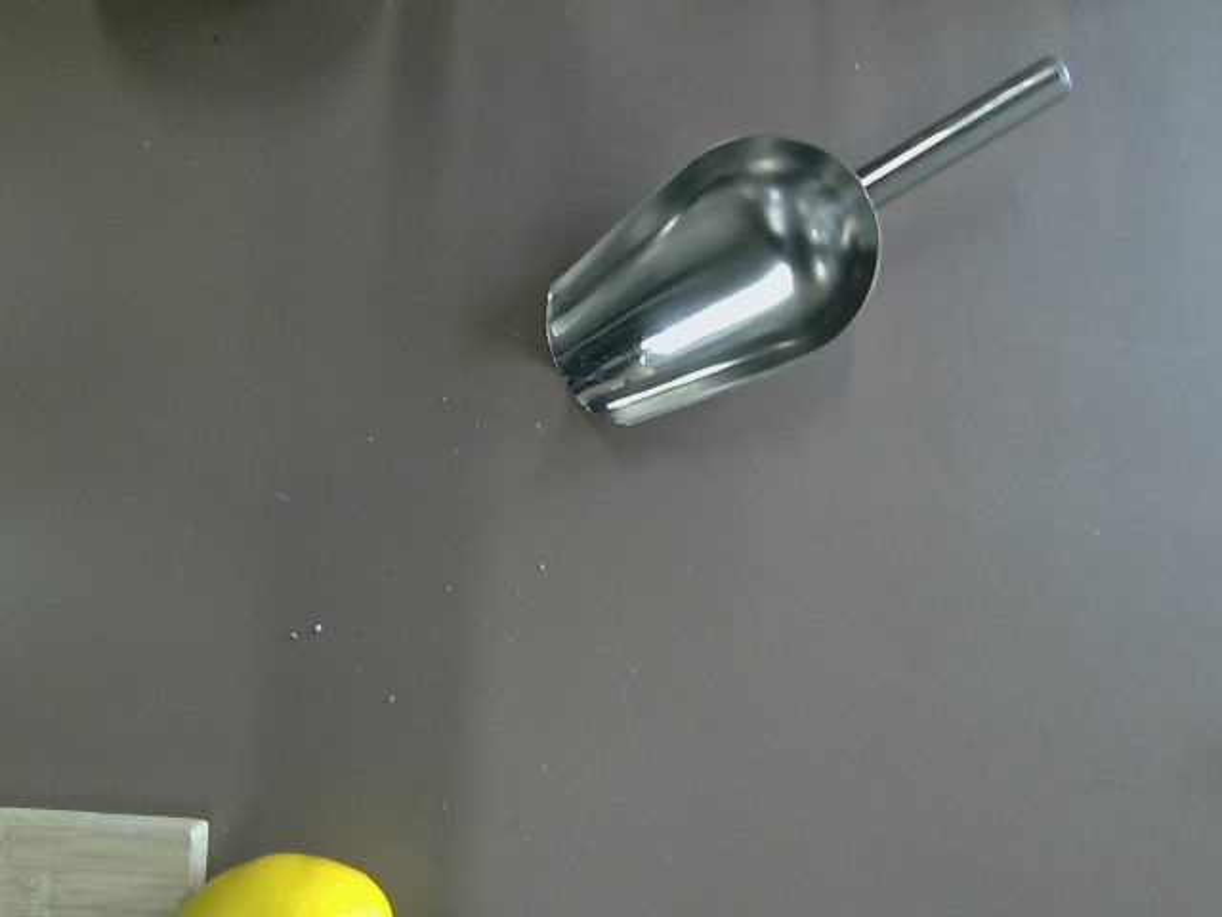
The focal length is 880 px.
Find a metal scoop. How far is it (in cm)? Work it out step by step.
Position in the image: (745, 266)
Endpoints: (552, 354), (1048, 106)
Size in pixels = sqrt((1048 - 552)^2 + (354 - 106)^2) = 555 px
Real size ≈ 23.6 cm
Distance from the camera = focal length * real size / size in pixels = 880 * 23.6 / 555 = 37.4 cm
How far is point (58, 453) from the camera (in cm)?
39.7
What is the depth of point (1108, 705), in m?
0.397
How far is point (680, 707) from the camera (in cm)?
39.4
